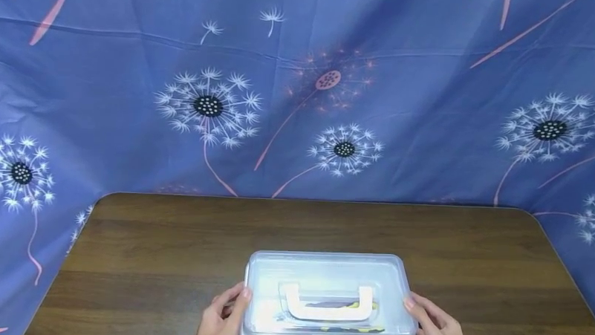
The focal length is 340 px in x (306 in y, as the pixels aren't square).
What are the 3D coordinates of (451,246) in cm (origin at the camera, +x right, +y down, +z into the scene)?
(32.3, 18.3, 72.9)

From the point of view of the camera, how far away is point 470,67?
1.784ft

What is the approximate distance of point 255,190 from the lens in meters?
0.79

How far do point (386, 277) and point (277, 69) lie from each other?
39.1 cm

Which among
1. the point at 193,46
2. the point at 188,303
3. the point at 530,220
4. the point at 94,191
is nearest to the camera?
the point at 193,46

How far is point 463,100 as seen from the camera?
605mm

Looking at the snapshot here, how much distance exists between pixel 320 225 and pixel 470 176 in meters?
0.36

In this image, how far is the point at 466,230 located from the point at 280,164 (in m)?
0.44

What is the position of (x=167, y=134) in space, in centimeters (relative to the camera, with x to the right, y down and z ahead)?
(-24.0, -6.8, 63.1)

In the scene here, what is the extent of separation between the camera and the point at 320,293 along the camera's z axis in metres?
0.52

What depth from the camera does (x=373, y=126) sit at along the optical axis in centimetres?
63.9

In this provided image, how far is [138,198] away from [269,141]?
1.288 feet

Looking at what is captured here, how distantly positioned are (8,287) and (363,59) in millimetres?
657

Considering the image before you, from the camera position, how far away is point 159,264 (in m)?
0.66

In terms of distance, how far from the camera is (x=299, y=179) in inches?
29.75

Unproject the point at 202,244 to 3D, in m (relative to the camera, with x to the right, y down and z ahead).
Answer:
(-0.195, 0.175, 0.695)

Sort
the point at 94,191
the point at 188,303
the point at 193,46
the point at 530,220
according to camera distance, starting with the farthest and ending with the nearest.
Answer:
the point at 530,220 → the point at 94,191 → the point at 188,303 → the point at 193,46

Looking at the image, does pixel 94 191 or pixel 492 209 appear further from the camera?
pixel 492 209

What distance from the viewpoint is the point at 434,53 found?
1.715 ft

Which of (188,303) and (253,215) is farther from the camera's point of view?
(253,215)

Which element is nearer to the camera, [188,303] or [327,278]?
[327,278]

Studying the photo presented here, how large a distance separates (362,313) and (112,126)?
54.6cm

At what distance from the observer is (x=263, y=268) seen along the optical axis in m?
0.53
